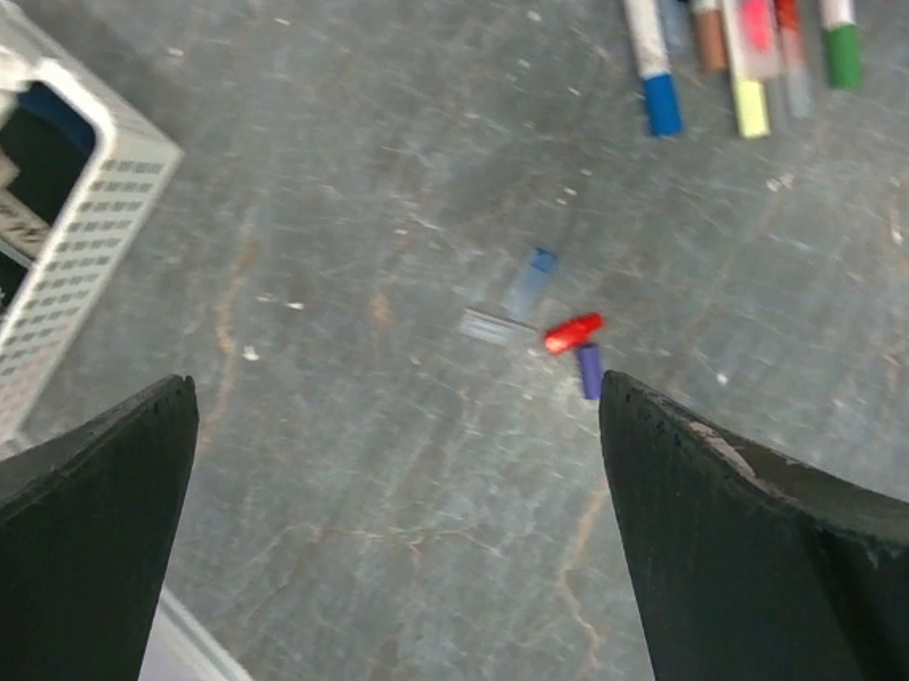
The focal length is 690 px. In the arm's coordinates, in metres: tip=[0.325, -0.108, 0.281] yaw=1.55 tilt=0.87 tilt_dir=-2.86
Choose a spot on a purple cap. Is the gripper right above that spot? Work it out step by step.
Purple cap: at (588, 354)
Spot straight below the gripper: (549, 303)
Offset right in the picture ≈ 0.023 m
Offset up in the picture ≈ -0.029 m
Picture right, in the arm's axes = (cos(yaw), sin(yaw)) = (cos(1.55), sin(1.55)) = (0.021, 1.000)
Picture up, in the arm's axes = (-sin(yaw), cos(yaw)) = (-1.000, 0.021)
Move = offset right × picture right + offset up × picture up = 0.023 × (0.021, 1.000) + (-0.029) × (-1.000, 0.021) = (0.029, 0.022) m
Goal = tip + move = (0.325, -0.108) + (0.029, 0.022) = (0.354, -0.086) m
Distance to move = √(0.029² + 0.022²) = 0.036 m
Lined up (within 0.02 m)? 0.036 ≥ 0.02, so no
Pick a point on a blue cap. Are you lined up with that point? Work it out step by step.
Blue cap: at (658, 88)
Spot straight below the gripper: (549, 303)
Offset right in the picture ≈ 0.058 m
Offset up in the picture ≈ 0.114 m
Picture right, in the arm's axes = (cos(yaw), sin(yaw)) = (cos(1.55), sin(1.55)) = (0.021, 1.000)
Picture up, in the arm's axes = (-sin(yaw), cos(yaw)) = (-1.000, 0.021)
Move = offset right × picture right + offset up × picture up = 0.058 × (0.021, 1.000) + 0.114 × (-1.000, 0.021) = (-0.113, 0.060) m
Goal = tip + move = (0.325, -0.108) + (-0.113, 0.060) = (0.212, -0.048) m
Distance to move = √((-0.113)² + 0.060²) = 0.128 m
Lined up (within 0.02 m)? 0.128 ≥ 0.02, so no
